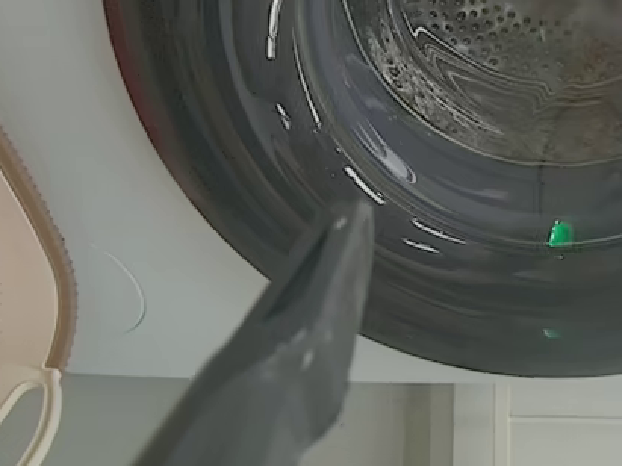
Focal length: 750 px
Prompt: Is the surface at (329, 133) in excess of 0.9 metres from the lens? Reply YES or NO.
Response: NO.

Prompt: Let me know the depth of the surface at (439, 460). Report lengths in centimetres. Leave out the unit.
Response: 202.1

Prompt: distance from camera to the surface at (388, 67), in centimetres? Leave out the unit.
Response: 52.7

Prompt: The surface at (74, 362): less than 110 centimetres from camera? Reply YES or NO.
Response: YES.

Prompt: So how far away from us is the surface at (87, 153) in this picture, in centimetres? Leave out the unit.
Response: 58.9

